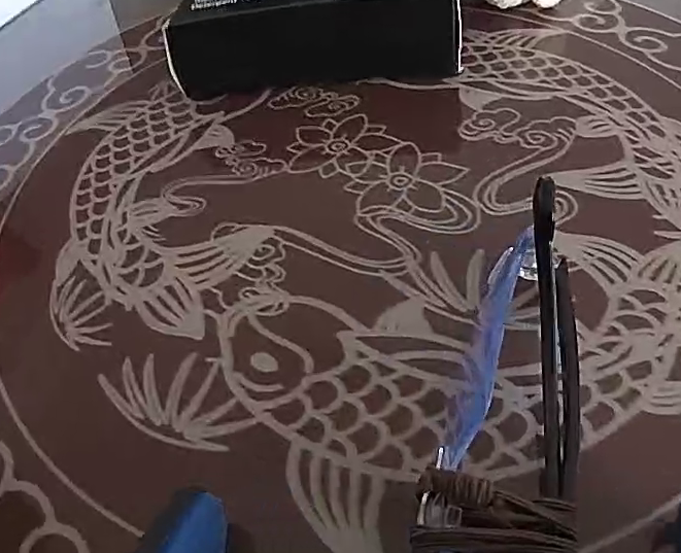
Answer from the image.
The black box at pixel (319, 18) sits 0.202 m from the camera.
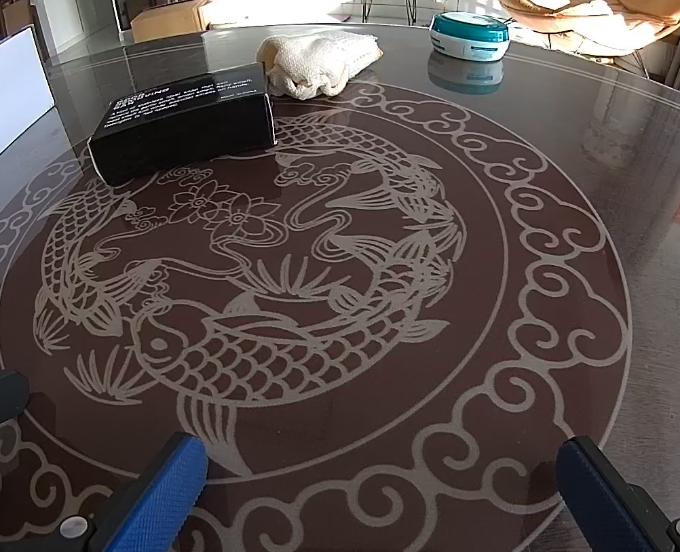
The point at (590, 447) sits 0.086 m from the camera.
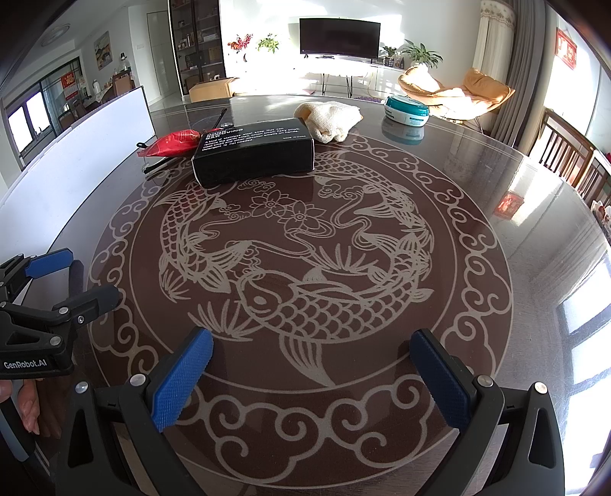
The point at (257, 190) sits 0.184 m from the camera.
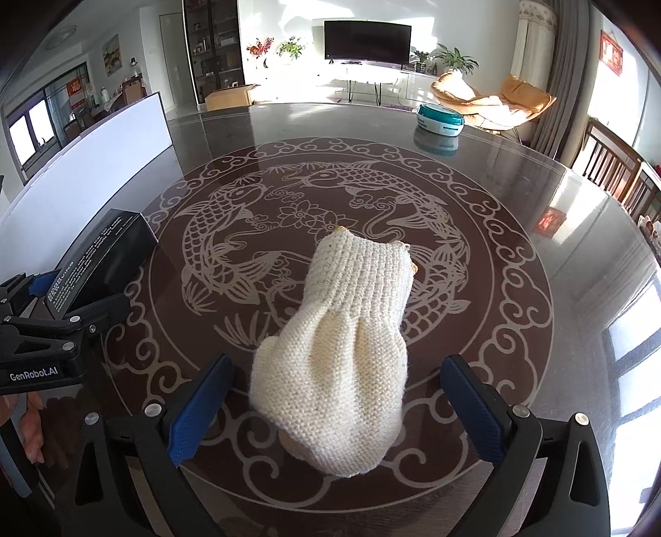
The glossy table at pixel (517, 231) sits 0.175 m from the camera.
